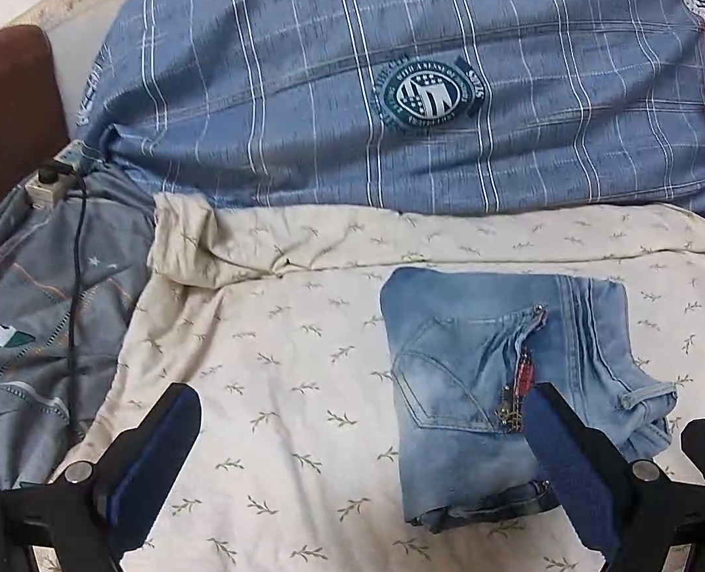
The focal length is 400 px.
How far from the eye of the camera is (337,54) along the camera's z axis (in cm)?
49.0

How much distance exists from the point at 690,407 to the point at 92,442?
1.706ft

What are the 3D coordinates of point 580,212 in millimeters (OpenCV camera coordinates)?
(316, -101, 489)

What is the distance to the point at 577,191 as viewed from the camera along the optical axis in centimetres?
48.1

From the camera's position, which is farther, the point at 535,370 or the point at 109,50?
the point at 109,50

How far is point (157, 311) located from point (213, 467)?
193mm

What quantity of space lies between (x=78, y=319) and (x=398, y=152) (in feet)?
1.446

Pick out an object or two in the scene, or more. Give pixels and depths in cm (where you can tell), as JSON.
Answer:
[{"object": "black power cord", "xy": [78, 283]}, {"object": "blue plaid bolster", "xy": [413, 86], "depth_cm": 49.4}, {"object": "cream leaf-print sheet", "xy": [295, 414], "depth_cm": 32.4}]

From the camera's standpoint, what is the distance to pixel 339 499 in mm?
263

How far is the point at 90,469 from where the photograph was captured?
6.6 centimetres

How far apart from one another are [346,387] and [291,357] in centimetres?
6.8

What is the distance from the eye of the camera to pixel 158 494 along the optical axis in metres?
0.078

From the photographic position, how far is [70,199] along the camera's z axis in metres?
0.470

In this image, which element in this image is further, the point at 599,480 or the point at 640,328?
the point at 640,328

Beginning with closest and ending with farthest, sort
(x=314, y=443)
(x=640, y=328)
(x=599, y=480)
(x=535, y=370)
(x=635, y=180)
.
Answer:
(x=599, y=480), (x=535, y=370), (x=314, y=443), (x=640, y=328), (x=635, y=180)

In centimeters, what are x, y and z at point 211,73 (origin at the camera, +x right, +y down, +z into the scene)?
(-20.7, -30.9, 50.3)

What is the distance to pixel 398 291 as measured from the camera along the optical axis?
0.350m

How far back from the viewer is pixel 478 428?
24.3cm
